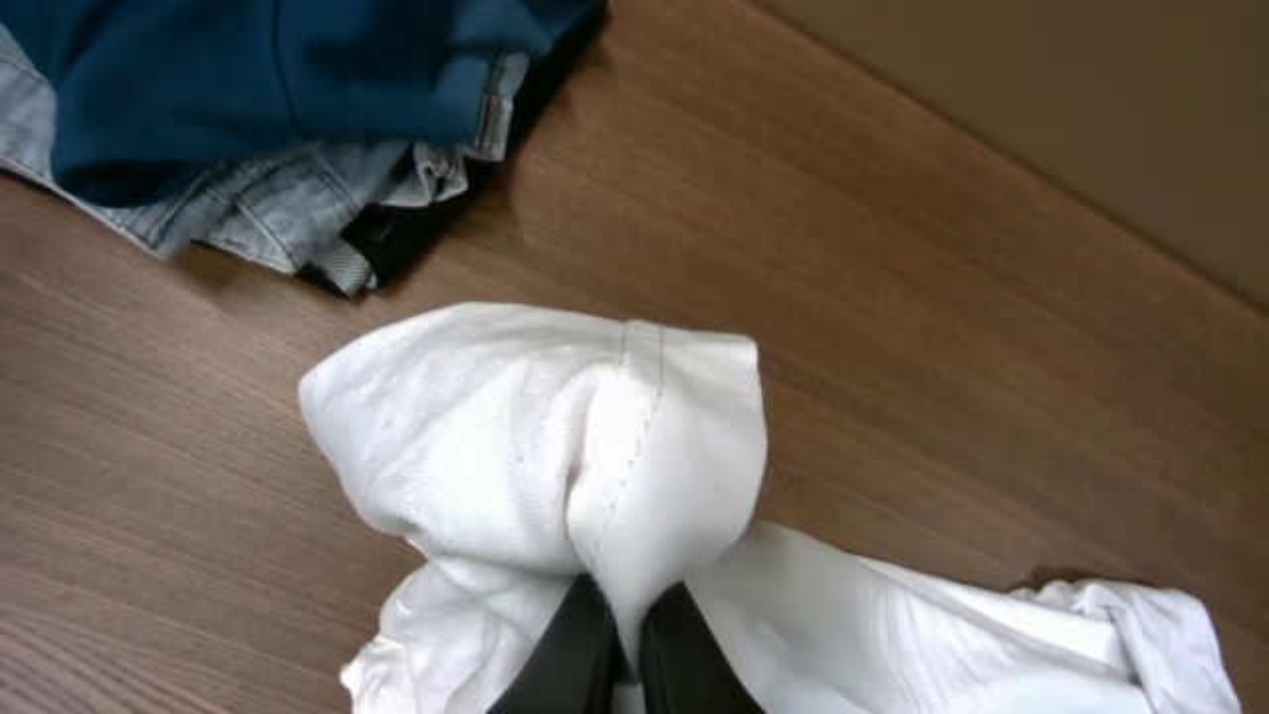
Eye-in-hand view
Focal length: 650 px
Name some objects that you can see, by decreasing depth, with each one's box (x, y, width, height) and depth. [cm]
1. black garment: [297, 0, 310, 298], 32.8 cm
2. light blue denim garment: [0, 26, 527, 270], 29.6 cm
3. dark blue garment: [0, 0, 595, 206], 24.6 cm

